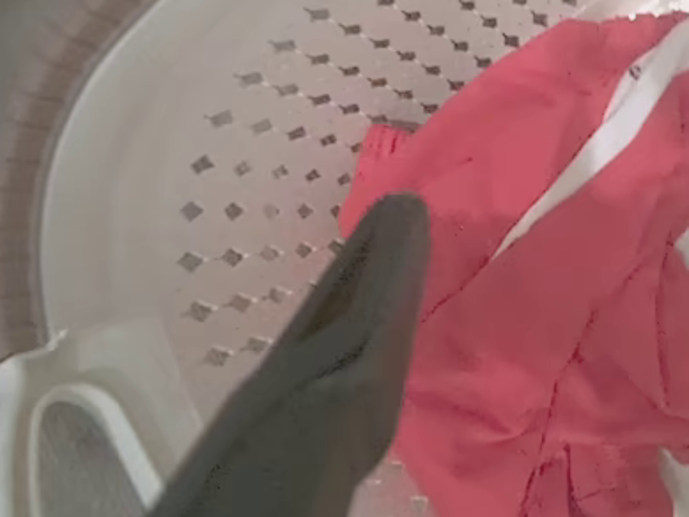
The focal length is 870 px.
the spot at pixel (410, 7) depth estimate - 10 inches
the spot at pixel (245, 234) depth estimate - 11 inches
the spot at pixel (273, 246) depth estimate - 11 inches
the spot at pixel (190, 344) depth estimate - 11 inches
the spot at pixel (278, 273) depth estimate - 11 inches
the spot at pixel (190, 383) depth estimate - 11 inches
